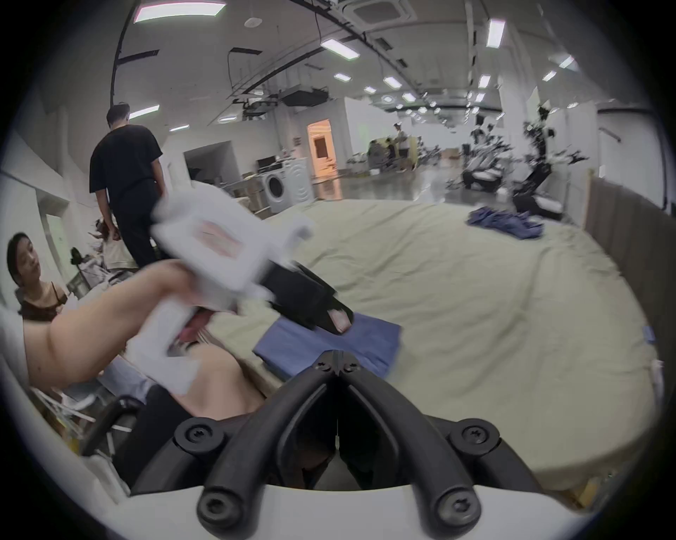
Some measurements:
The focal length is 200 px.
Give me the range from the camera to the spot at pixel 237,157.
approximately 598.7 centimetres
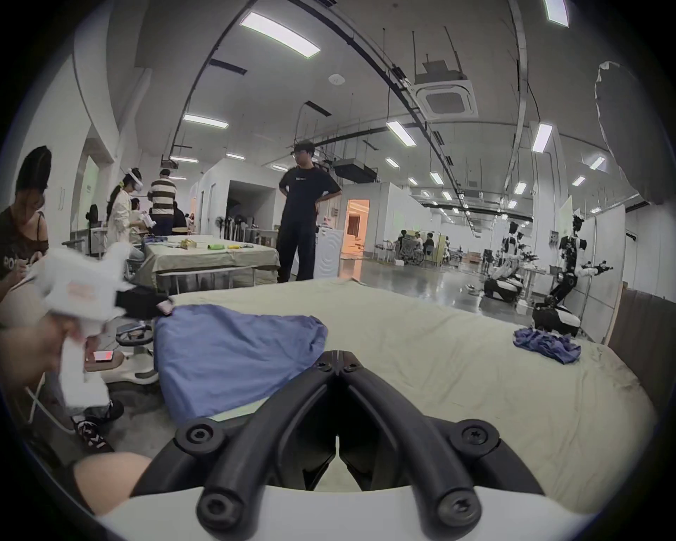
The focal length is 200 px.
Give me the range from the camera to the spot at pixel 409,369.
approximately 43.6 centimetres
